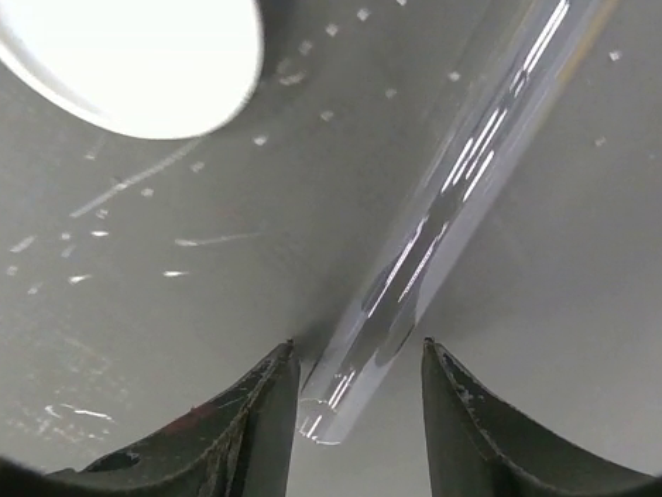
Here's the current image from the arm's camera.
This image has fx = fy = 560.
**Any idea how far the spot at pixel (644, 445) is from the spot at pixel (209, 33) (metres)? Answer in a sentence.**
The spot at pixel (209, 33) lies at a distance from the spot at pixel (644, 445) of about 0.189 m.

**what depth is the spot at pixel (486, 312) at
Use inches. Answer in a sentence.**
From the lens, the spot at pixel (486, 312) is about 6.0 in away.

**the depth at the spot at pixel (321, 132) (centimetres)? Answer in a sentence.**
Seen from the camera, the spot at pixel (321, 132) lies at a depth of 12.7 cm.

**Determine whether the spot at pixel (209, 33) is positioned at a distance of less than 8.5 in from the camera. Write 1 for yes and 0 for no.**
1

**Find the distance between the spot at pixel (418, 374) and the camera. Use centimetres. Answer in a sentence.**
Relative to the camera, the spot at pixel (418, 374) sits at a depth of 16.0 cm.

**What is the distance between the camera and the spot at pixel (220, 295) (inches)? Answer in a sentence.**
Along the camera's viewing axis, the spot at pixel (220, 295) is 5.7 in out.

